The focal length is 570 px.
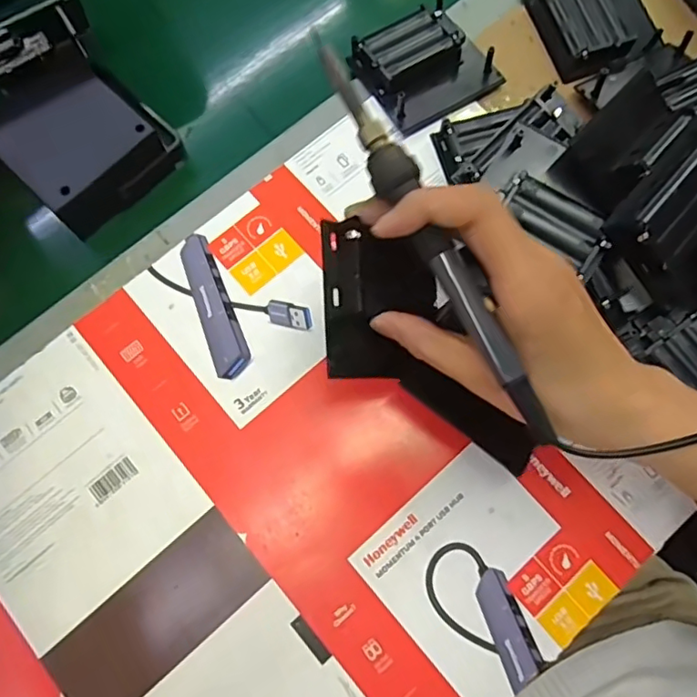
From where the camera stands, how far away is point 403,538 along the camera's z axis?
0.319m

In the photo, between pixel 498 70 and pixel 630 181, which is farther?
pixel 498 70

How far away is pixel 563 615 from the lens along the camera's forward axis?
31.1 cm

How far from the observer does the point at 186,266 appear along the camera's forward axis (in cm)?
35.4

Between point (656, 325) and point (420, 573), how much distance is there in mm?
198

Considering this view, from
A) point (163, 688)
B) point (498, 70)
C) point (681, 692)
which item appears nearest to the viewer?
point (163, 688)

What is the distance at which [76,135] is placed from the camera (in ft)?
1.127

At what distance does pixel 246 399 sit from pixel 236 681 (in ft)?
0.487

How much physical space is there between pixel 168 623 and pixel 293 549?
77 millimetres

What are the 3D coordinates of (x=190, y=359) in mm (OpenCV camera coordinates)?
(-95, 6, 342)

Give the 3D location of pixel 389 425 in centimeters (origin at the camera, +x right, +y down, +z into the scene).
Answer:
(2.4, 4.5, 33.4)

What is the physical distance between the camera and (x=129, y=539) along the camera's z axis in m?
0.316

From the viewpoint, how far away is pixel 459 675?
0.303 m

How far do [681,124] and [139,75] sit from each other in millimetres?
455

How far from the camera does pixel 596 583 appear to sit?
31.5 cm

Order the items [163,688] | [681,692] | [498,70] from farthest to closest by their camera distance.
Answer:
[498,70] > [681,692] > [163,688]

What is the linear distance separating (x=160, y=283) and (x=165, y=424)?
8.7 centimetres

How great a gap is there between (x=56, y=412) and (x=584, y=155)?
1.093ft

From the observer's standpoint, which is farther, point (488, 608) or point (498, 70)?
point (498, 70)

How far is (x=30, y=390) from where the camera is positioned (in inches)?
13.19

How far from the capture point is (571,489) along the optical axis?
1.073 feet

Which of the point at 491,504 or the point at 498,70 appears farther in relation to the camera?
the point at 498,70

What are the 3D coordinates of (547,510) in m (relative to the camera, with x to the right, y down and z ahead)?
(0.111, 0.091, 0.324)
